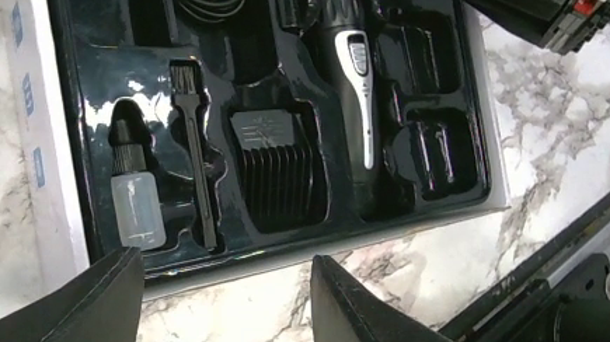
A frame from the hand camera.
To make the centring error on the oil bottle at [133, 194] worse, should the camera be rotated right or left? Right.
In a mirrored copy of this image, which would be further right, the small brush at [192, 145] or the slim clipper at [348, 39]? The small brush.
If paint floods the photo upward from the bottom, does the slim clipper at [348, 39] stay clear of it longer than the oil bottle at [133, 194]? Yes.
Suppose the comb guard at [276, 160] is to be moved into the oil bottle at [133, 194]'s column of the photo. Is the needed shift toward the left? Yes.
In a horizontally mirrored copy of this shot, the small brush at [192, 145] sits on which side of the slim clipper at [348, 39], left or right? Right.
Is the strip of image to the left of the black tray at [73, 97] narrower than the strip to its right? Yes.
